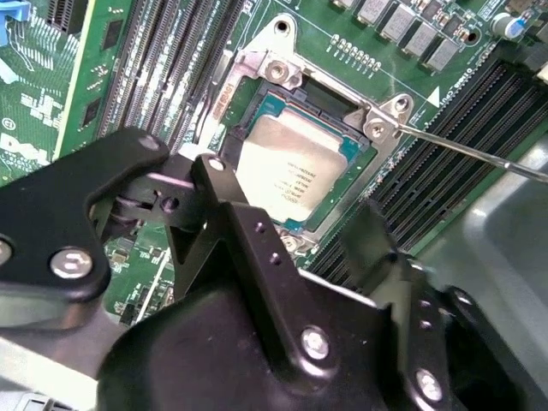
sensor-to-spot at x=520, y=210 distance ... 5.8 inches
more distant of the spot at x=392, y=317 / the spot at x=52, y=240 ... The spot at x=392, y=317
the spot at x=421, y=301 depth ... 3.7 inches
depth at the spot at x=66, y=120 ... 4.2 inches
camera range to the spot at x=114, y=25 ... 4.3 inches
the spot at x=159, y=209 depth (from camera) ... 4.0 inches
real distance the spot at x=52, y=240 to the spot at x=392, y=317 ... 3.1 inches
